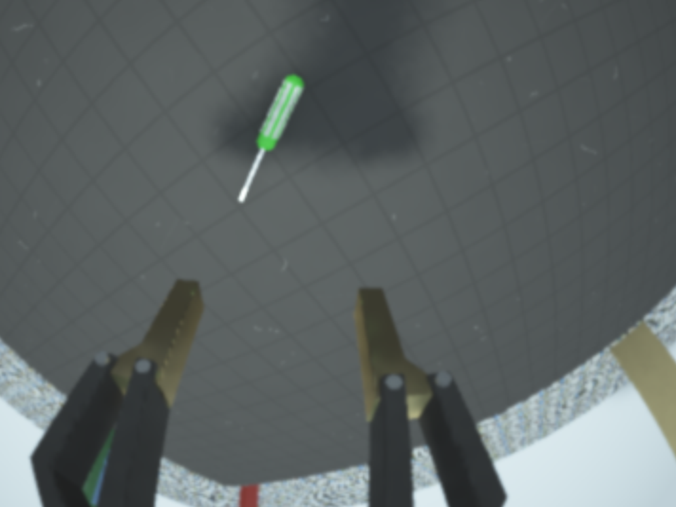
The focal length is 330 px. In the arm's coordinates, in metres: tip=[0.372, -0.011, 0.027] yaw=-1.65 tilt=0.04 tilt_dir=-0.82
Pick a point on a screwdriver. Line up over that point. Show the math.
Screwdriver: at (276, 120)
Going straight down, the gripper lands at: (288, 183)
Gap right in the image ≈ -0.008 m
Gap up in the image ≈ 0.047 m
Image right, in the arm's axes = (cos(yaw), sin(yaw)) = (cos(-1.65), sin(-1.65)) = (-0.079, -0.997)
Image up, in the arm's axes = (-sin(yaw), cos(yaw)) = (0.997, -0.079)
Move = gap right * image right + gap up * image up = -0.008 * (-0.079, -0.997) + 0.047 * (0.997, -0.079) = (0.047, 0.004) m
Goal = tip + move = (0.372, -0.011) + (0.047, 0.004) = (0.419, -0.007) m
Distance to move = sqrt(0.047^2 + 0.004^2) = 0.047 m
Lined up already (within 0.02 m)? 0.047 >= 0.02, so no
